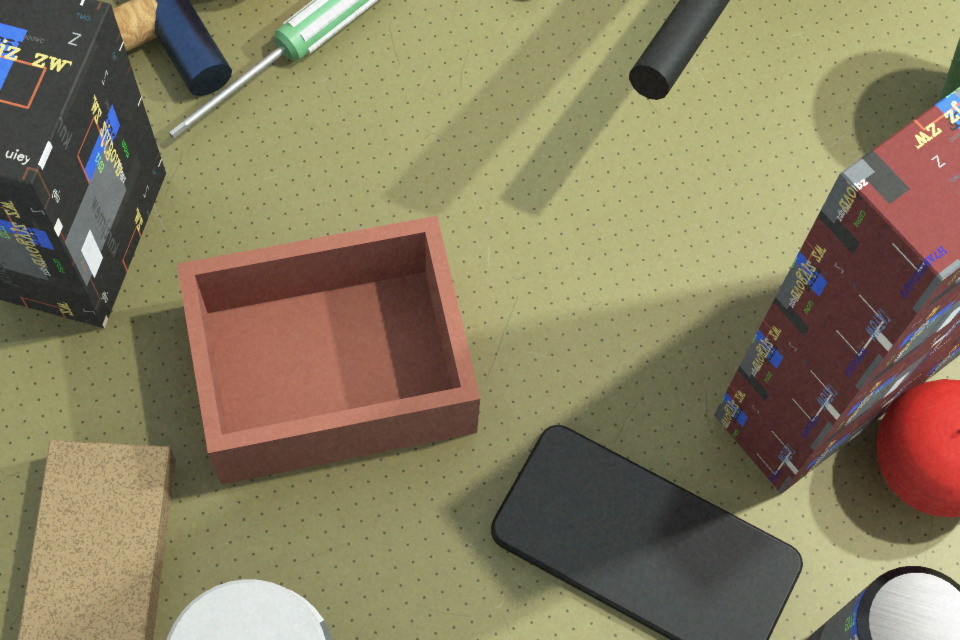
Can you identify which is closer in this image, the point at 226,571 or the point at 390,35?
the point at 226,571

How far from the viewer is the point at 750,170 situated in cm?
89.0

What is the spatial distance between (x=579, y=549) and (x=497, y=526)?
0.043 meters

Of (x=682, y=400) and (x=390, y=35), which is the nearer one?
(x=682, y=400)

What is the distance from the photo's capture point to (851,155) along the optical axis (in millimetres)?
895

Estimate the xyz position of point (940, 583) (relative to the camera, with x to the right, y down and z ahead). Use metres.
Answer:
(0.195, 0.112, 0.665)

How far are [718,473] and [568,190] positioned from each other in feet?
0.592

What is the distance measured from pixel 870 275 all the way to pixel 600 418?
0.827 ft

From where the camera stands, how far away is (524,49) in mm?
915

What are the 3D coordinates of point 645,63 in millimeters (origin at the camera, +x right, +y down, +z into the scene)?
(81, -126, 770)

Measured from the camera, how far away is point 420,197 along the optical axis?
87.7 cm

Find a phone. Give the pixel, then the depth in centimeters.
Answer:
[644, 543], 79.7 centimeters

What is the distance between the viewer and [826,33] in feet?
3.038

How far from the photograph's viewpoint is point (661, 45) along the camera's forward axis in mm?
776

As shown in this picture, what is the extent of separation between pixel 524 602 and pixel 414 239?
0.636 ft

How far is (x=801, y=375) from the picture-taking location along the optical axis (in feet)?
2.330

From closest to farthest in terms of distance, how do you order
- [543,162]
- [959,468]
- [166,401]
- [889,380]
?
[889,380] < [959,468] < [166,401] < [543,162]

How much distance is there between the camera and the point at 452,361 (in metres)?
0.798
